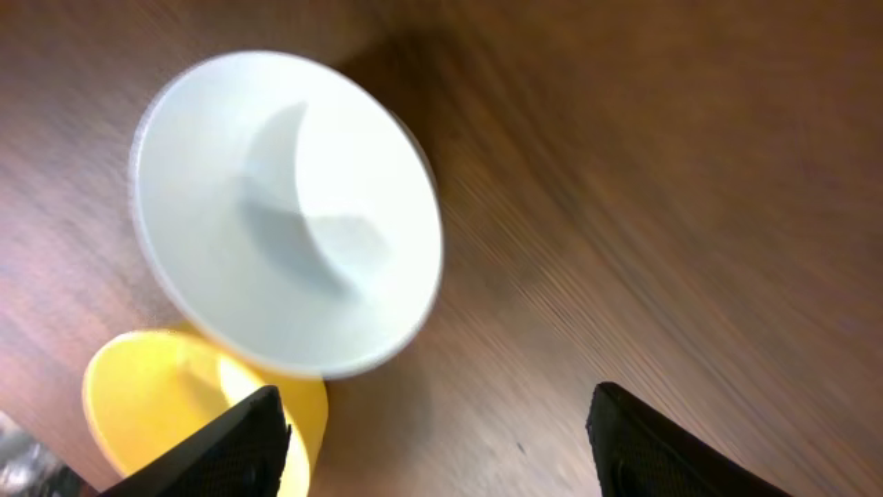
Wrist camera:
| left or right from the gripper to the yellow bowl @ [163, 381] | Left |
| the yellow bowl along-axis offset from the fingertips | 12.6 centimetres |
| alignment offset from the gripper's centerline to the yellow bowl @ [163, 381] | Left 16.1 centimetres, down 11.0 centimetres |
